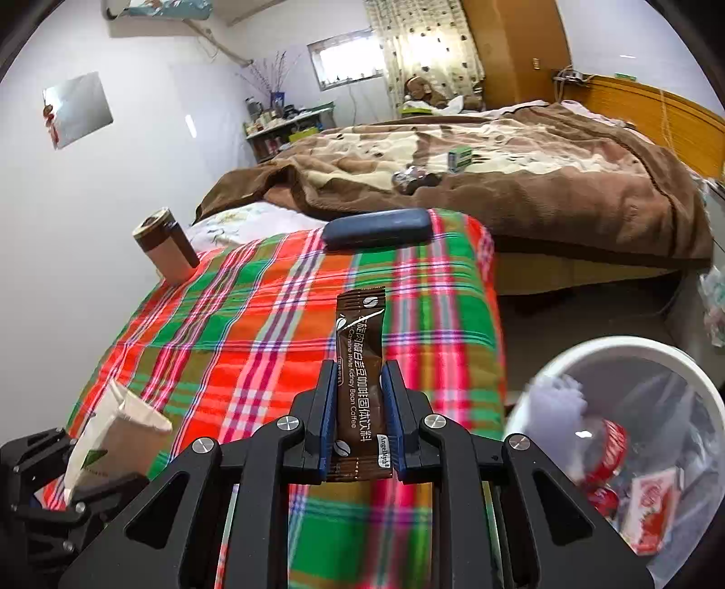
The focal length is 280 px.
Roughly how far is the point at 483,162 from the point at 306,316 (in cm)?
72.1

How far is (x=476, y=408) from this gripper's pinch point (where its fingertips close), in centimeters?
9.6

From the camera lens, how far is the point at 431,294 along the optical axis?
25.6 centimetres

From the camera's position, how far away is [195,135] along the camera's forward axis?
143.3cm

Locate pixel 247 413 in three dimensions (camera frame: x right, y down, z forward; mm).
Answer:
(-92, 96, 211)

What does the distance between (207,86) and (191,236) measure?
1799 millimetres

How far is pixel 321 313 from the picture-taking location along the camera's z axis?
0.28 meters

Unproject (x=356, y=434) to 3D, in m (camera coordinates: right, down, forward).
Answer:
(0.000, 0.052, 0.100)

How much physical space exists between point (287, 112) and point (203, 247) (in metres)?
2.08

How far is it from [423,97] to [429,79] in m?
0.22

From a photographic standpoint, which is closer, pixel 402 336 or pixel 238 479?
pixel 238 479

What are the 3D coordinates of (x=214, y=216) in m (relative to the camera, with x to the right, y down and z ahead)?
(-0.451, -0.270, 0.785)

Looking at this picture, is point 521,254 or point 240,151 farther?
point 240,151

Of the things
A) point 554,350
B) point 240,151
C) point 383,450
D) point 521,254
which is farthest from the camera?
point 240,151

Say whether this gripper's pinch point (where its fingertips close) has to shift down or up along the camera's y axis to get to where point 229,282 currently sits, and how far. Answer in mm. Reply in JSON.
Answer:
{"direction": "up", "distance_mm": 63}

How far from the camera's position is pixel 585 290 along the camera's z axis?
723 millimetres

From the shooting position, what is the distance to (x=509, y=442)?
0.06 m

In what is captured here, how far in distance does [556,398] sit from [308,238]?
37.7cm

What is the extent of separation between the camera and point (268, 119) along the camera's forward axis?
6.729 feet

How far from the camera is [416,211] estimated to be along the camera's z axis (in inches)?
13.40

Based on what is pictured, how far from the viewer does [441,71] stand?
1752 mm

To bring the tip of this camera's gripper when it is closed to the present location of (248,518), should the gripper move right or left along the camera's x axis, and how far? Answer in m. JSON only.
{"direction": "left", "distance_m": 0.024}

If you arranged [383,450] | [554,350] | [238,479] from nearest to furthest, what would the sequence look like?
[238,479], [383,450], [554,350]

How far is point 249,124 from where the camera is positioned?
199.7cm

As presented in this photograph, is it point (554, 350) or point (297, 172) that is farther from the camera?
point (297, 172)

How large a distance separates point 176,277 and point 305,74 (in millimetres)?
2547

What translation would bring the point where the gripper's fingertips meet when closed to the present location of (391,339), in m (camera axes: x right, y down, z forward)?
(0.029, -0.004, 0.101)
